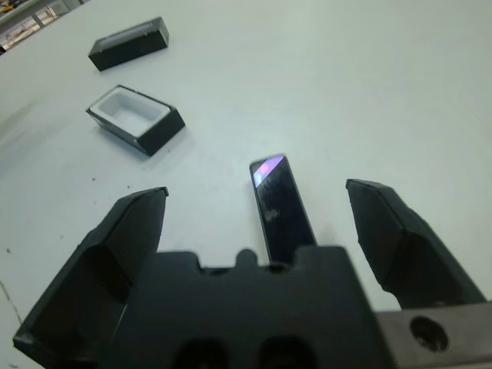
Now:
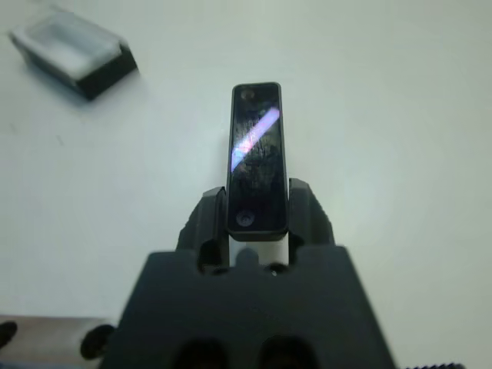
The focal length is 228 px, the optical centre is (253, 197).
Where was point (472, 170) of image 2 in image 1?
out of view
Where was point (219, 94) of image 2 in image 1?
[251, 138]
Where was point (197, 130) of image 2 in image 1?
[233, 170]
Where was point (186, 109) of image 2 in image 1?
[224, 154]
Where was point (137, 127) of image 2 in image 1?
[186, 173]
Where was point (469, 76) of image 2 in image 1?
out of view
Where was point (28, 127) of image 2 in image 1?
[105, 181]
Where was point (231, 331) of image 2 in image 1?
on the gripper
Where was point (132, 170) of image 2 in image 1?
[183, 209]
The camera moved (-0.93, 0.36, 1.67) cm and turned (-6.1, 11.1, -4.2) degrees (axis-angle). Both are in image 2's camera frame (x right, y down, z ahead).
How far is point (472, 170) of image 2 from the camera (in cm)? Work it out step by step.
Same point in image 1: out of view, so can't triangulate
Depth by eye ≈ 14.5 cm
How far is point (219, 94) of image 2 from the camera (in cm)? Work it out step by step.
Same point in image 1: (251, 138)
Lens distortion: small
Corrected for the turn = (251, 138) rotated by (6.1, -11.1, 4.2) degrees = (211, 108)
Shift in y = 108 − 94 = 14 px
Pixels from centre = 108 − 197 = -89 px
Depth = (focal length × move down − pixels from centre × move ahead) / shift = (228 × 0.36 − (-89) × 1.67) / 14 = (82.08 − (-148.63)) / 14 = 230.71 / 14 = 16.5 cm
